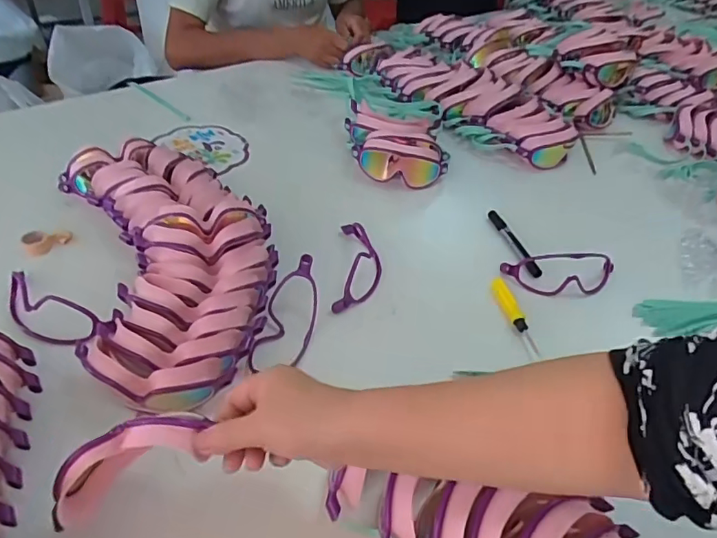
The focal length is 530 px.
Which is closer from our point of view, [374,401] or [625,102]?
[374,401]

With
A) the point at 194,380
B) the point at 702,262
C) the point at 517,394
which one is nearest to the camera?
the point at 517,394

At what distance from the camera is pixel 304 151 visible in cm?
94.8

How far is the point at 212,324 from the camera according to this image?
562mm

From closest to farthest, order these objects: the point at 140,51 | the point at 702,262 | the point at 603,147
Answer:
the point at 702,262
the point at 603,147
the point at 140,51

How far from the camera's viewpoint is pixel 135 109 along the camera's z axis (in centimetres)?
99.3

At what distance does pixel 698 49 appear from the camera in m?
1.184

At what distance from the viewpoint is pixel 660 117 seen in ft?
3.537

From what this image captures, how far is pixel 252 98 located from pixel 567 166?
0.588 meters

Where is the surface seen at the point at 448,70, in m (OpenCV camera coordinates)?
(0.176, -0.390, 1.048)

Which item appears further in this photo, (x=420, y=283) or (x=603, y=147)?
(x=603, y=147)

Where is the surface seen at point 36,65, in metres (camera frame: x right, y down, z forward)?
(-1.438, -0.910, 2.380)

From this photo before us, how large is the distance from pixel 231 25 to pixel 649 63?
3.137 feet

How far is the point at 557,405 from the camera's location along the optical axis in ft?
1.164

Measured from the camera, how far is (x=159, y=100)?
3.348ft

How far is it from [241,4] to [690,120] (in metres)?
0.984

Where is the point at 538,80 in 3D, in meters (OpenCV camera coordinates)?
(0.360, -0.376, 1.067)

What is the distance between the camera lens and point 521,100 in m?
1.002

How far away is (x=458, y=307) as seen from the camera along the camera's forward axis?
0.754 m

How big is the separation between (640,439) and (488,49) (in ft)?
3.378

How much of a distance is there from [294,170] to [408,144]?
239mm

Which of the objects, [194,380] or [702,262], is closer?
[194,380]

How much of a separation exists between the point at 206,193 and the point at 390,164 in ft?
0.947
